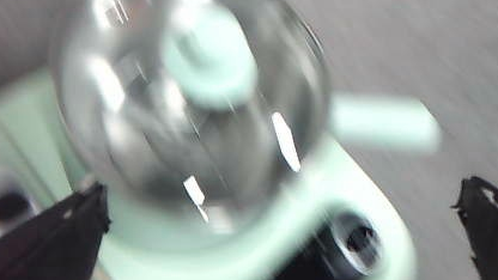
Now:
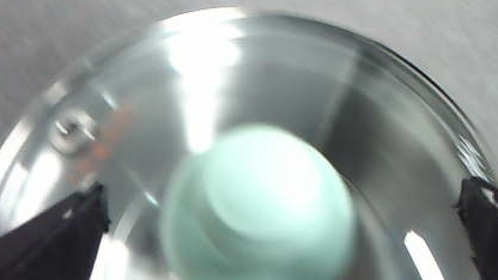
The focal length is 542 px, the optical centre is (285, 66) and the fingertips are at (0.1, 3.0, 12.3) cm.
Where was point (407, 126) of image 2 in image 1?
[296, 62]
